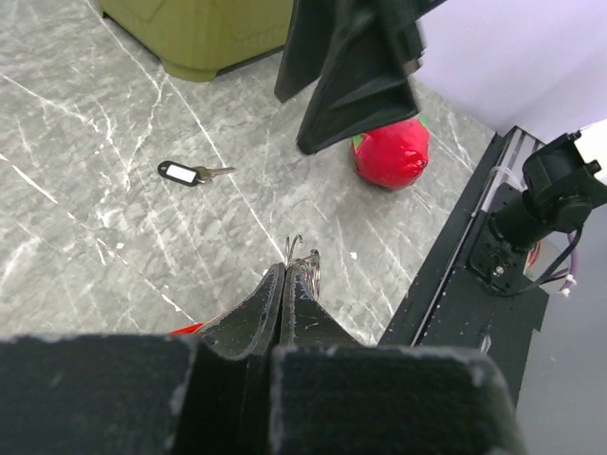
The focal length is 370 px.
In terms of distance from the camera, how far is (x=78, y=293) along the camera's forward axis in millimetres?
319

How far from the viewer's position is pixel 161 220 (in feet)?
1.245

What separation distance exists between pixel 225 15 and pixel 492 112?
52.9cm

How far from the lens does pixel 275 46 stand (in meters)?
0.577

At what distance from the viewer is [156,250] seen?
0.361m

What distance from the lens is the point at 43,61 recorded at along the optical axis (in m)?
0.449

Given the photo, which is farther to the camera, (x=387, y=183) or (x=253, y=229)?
(x=387, y=183)

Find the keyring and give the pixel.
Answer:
(185, 173)

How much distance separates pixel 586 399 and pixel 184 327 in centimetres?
43.9

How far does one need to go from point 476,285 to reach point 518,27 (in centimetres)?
45.1

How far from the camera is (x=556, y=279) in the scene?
0.492 metres

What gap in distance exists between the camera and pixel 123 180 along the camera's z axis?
0.392 m

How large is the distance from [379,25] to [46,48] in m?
0.466

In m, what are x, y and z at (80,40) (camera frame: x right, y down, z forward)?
(-0.295, -0.252, 0.487)

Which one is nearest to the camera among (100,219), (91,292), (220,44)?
(91,292)

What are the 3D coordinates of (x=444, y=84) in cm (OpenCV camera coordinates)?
(27.7, -28.3, 71.8)

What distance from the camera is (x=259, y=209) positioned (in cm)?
42.3

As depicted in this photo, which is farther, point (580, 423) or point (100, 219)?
point (580, 423)
